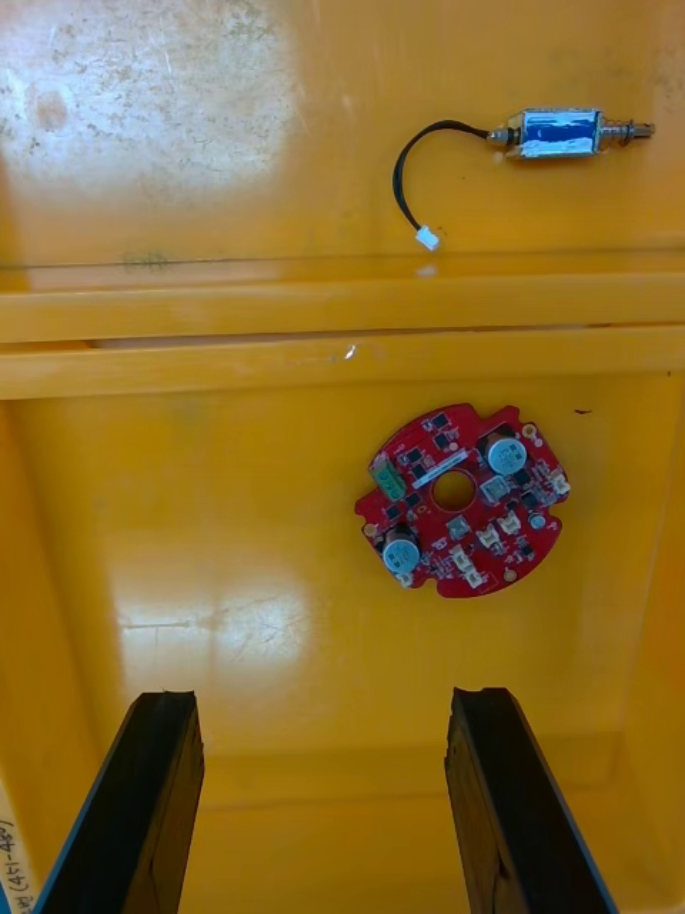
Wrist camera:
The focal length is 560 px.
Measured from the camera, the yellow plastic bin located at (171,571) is 27.4 cm away.
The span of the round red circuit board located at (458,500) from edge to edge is 8.9 cm.
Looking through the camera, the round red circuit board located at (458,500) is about 26.2 cm away.
